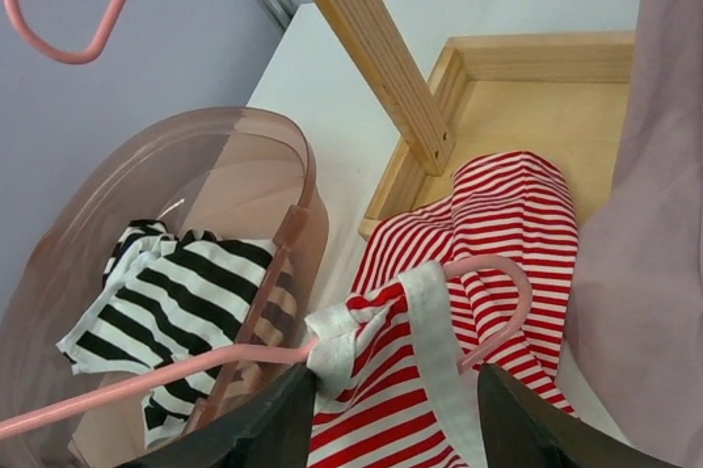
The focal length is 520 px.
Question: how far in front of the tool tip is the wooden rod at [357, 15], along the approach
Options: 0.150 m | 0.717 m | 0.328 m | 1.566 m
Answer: 0.328 m

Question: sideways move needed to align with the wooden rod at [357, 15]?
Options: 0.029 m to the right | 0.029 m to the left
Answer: 0.029 m to the left

